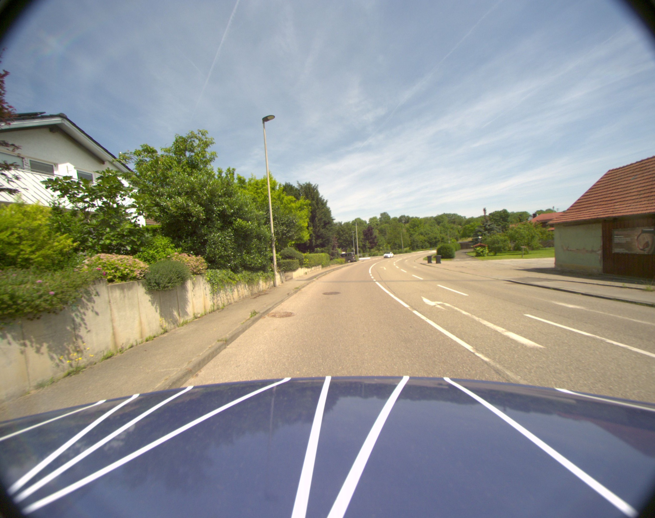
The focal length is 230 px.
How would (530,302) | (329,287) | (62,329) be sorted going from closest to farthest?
1. (62,329)
2. (530,302)
3. (329,287)

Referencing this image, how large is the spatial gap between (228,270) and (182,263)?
174cm

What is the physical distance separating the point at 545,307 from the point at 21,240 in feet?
39.1

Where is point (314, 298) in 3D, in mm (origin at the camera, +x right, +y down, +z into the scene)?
(-574, 1522, 9624)

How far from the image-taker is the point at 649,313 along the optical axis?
6280mm

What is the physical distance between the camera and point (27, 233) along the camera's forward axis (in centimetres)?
321

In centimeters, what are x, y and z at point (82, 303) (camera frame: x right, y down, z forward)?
(-342, 58, 319)

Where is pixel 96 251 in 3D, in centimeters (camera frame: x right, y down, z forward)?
(-472, -20, 467)

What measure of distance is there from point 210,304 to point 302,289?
564cm

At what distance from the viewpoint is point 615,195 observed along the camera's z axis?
1583 centimetres

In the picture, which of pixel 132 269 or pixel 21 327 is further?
pixel 132 269

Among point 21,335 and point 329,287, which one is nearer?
point 21,335

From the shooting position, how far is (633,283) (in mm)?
13084

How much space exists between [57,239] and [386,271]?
74.0ft

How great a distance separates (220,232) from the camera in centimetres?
733

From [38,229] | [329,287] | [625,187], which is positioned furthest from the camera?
[625,187]

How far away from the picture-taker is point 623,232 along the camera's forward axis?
13.7 m

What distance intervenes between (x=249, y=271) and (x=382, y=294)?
19.2ft

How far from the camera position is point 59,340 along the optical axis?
2.89 m

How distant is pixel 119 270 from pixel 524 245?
49702 mm

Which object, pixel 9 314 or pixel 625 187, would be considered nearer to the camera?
pixel 9 314

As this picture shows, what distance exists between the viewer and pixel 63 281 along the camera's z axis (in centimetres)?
367

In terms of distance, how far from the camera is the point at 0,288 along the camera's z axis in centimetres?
292
